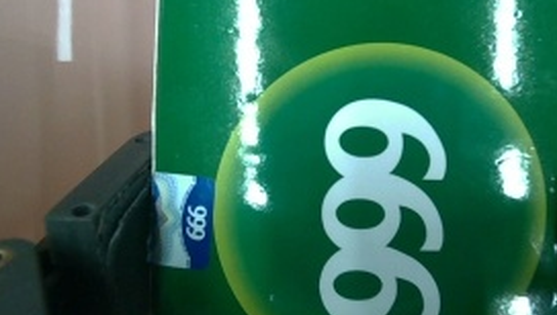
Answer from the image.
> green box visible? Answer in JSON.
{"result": true}
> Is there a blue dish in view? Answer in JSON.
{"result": false}
